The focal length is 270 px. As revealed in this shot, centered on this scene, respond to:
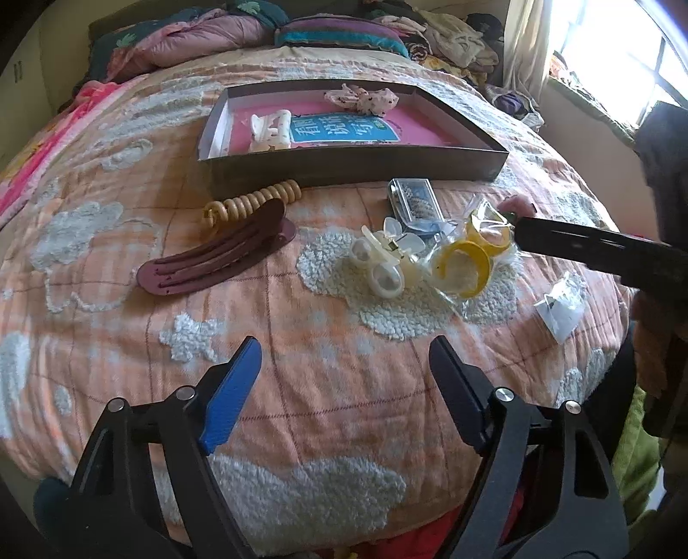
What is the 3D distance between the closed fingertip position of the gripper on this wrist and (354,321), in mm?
18

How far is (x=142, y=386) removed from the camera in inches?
4.20

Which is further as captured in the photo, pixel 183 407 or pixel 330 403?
pixel 330 403

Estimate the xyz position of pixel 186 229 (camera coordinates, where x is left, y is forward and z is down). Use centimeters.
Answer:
(11.4, 16.7, -3.2)

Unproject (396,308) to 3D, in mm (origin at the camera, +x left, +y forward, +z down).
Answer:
(-32, 154, 20)

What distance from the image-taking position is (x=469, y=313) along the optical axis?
6.23 inches

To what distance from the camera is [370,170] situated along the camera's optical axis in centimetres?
20.5

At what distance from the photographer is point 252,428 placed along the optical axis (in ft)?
0.357

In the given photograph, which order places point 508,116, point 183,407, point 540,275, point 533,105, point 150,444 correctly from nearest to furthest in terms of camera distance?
point 183,407 → point 150,444 → point 540,275 → point 508,116 → point 533,105

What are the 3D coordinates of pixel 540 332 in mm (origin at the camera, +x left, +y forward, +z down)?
(-148, 155, 44)

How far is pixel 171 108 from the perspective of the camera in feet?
1.028

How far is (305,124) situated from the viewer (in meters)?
0.274

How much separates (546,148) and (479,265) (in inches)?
19.47

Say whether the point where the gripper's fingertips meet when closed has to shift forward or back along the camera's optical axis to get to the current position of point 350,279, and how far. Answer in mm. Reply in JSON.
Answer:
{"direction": "forward", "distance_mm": 30}

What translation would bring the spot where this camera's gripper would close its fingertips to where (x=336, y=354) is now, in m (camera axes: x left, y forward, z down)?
(0.003, 0.003, 0.007)

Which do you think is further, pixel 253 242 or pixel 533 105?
pixel 533 105

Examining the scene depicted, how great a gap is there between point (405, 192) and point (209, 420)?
0.182 m

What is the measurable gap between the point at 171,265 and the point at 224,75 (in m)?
0.532

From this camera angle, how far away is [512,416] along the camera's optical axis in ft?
0.191

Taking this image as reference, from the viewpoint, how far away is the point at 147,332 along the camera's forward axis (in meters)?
0.122

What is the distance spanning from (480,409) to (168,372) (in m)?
0.146

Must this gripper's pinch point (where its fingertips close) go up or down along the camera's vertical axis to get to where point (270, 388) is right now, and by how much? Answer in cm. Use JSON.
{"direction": "down", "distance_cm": 2.3}

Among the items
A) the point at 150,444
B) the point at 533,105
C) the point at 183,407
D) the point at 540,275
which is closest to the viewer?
the point at 183,407

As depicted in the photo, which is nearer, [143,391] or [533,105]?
[143,391]

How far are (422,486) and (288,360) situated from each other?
0.107m

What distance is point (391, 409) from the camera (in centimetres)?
12.3

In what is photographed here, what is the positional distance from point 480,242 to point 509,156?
0.263 meters
